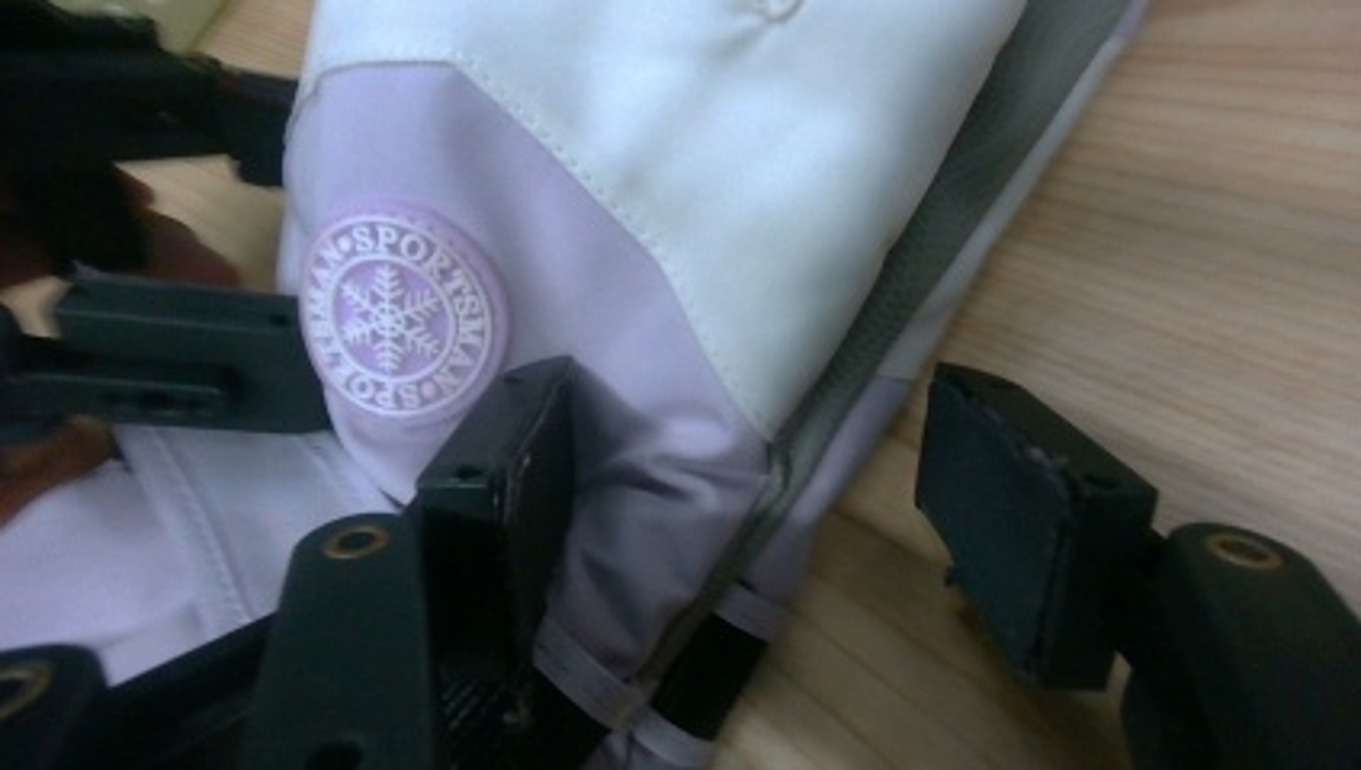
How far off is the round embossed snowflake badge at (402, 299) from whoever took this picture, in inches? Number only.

3.6

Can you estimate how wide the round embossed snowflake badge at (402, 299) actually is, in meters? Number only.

0.026

